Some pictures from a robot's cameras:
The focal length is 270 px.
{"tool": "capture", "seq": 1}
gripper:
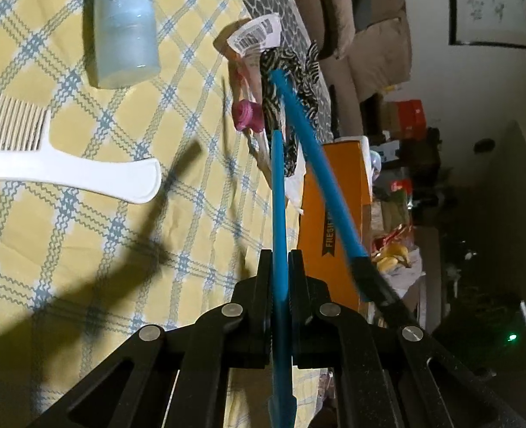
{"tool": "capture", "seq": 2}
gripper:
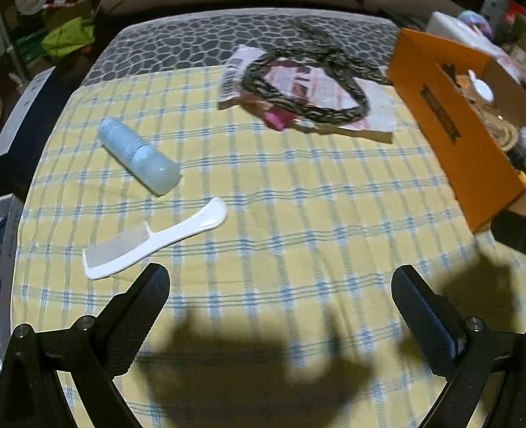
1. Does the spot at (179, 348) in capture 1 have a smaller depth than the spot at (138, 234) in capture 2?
Yes
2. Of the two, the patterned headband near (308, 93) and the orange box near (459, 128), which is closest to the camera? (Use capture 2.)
orange box
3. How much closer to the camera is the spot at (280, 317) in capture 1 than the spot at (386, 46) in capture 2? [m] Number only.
0.343
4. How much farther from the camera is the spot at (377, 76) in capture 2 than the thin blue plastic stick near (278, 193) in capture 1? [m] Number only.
0.206
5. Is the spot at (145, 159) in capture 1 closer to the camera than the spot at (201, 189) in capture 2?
Yes
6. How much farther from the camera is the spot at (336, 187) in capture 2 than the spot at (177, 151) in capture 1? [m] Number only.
0.092
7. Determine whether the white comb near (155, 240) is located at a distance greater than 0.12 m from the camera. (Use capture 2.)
Yes
